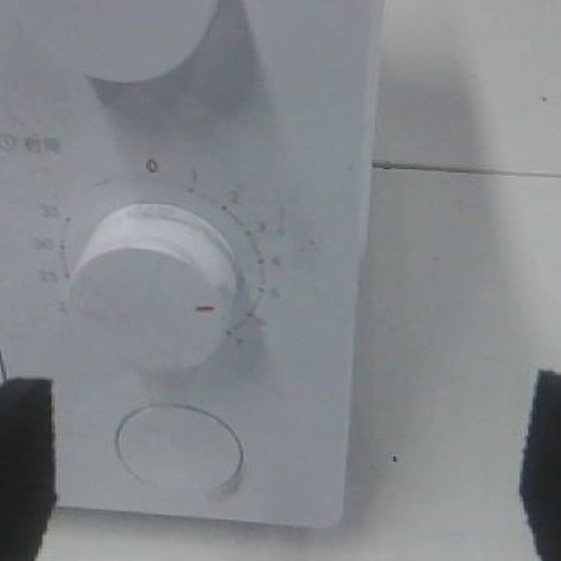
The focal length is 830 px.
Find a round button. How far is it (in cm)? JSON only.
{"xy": [175, 447], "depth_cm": 23.3}
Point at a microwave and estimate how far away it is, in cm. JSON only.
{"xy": [67, 85], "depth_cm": 17.7}
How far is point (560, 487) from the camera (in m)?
0.11
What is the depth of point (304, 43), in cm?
16.7
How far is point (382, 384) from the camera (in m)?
0.32
